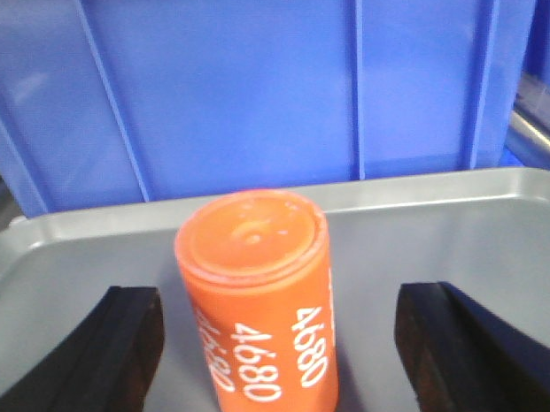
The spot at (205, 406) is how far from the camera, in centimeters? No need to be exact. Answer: 18 cm.
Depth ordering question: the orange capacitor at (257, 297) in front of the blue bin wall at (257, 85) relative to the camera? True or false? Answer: True.
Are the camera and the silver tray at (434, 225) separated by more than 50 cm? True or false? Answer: False.
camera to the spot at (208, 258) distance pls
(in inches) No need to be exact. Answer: 5 in.
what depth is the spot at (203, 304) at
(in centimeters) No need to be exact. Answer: 12 cm.
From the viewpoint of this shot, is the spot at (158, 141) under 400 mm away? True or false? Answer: True.
